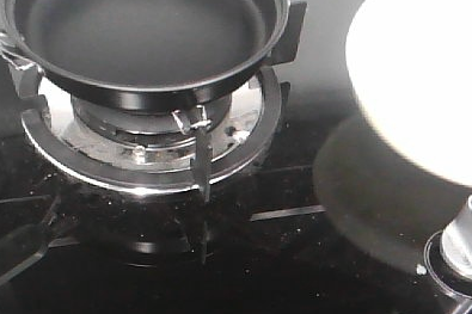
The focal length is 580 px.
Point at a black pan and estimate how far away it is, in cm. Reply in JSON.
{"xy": [129, 47], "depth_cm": 34.3}
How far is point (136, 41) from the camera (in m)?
0.35
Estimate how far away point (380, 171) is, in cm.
39.9
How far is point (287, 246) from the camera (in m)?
0.36
